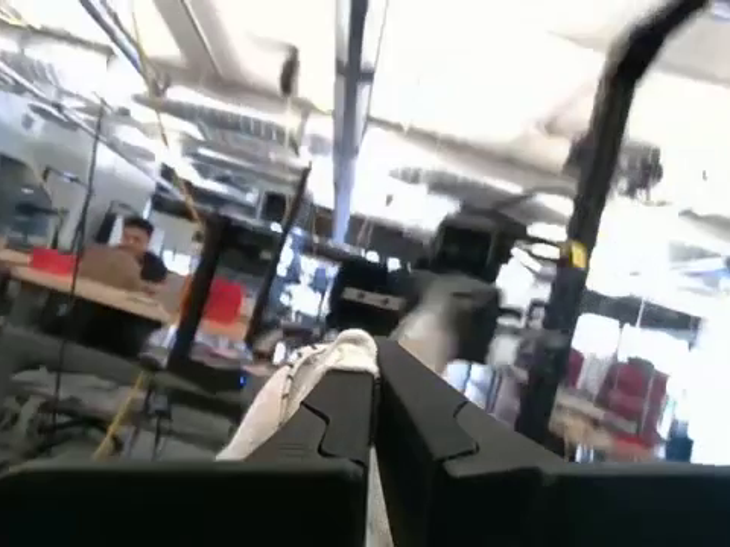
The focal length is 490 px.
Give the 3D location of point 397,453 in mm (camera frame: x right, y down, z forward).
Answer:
(5, 30, 82)

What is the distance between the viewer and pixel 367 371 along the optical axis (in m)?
0.087

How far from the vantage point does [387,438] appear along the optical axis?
3.45 inches

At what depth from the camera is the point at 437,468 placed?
6.3cm

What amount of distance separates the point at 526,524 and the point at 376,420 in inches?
1.84

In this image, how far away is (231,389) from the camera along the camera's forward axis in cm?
112.1

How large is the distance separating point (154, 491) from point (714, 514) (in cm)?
4.0

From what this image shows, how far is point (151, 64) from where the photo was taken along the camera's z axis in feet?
10.843

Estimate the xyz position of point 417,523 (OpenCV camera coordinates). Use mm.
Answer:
(8, 37, 73)

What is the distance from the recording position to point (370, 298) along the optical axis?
40.2 centimetres

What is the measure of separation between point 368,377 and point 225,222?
104.8cm

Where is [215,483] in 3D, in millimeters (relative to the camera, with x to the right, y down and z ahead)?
(-10, 15, 33)

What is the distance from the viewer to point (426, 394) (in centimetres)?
7.8

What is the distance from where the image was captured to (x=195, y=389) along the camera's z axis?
3.607 feet

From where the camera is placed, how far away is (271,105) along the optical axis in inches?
132.80
